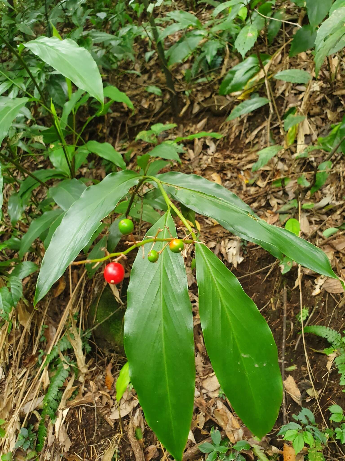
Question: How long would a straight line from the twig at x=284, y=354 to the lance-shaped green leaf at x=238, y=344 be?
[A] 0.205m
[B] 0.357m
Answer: [A]

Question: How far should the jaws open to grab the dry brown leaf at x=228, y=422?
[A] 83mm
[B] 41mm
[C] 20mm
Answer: [C]

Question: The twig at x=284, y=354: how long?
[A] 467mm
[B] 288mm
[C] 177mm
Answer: [C]

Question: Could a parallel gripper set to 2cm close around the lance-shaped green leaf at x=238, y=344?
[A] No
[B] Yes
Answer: [A]

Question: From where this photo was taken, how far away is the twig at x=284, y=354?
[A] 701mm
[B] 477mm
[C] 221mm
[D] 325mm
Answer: [B]

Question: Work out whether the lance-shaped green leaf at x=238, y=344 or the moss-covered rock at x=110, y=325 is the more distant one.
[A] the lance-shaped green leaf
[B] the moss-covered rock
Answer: [B]

